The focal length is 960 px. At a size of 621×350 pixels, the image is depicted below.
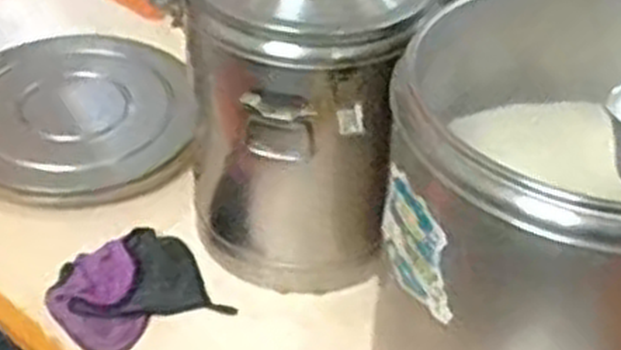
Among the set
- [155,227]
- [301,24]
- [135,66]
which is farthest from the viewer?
[135,66]

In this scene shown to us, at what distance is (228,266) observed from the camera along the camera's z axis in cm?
121.9

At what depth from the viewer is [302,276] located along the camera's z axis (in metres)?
1.186

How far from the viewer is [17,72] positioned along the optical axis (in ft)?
4.743

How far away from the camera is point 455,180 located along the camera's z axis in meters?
0.790

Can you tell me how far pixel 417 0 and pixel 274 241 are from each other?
1.107ft

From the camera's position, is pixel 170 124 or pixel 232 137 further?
pixel 170 124

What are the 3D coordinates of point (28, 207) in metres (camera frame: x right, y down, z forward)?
(-0.369, 0.042, 1.288)

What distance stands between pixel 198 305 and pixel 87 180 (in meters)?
0.266

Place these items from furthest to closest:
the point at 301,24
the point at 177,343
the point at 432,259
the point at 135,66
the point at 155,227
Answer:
the point at 135,66 → the point at 155,227 → the point at 177,343 → the point at 301,24 → the point at 432,259

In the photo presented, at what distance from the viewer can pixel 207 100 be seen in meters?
1.091

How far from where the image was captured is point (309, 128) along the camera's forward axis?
101.2cm

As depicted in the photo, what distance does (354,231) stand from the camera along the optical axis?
1107mm

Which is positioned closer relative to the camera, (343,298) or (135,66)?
(343,298)

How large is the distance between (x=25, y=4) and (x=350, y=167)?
0.814 m

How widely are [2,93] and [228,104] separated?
50.6 cm

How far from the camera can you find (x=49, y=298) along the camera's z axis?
114.6cm

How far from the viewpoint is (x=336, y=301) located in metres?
1.178

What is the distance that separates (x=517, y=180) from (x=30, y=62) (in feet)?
3.043

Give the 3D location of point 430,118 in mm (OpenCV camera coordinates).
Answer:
(101, -47, 800)

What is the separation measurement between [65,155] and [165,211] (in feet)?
0.564

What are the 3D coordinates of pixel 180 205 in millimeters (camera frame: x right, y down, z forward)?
(-171, 41, 1284)

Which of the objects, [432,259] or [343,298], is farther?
[343,298]
